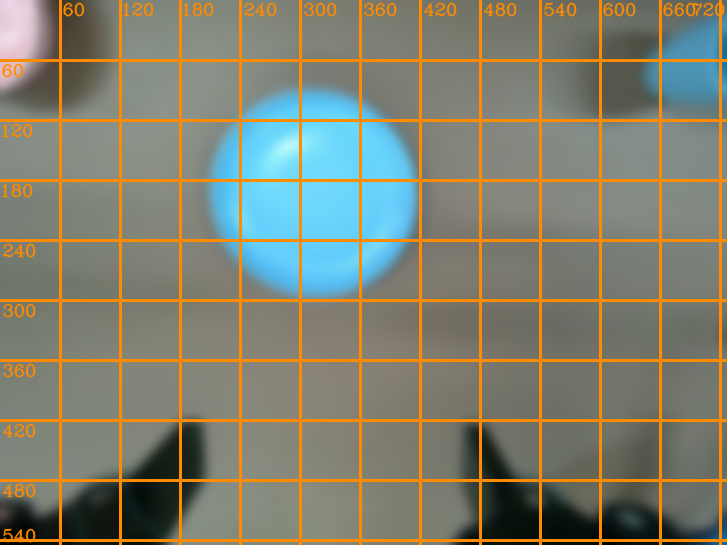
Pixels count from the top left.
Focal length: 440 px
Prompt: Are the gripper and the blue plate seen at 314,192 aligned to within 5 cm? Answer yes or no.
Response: No.

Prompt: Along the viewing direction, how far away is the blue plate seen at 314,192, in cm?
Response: 44.1 cm.

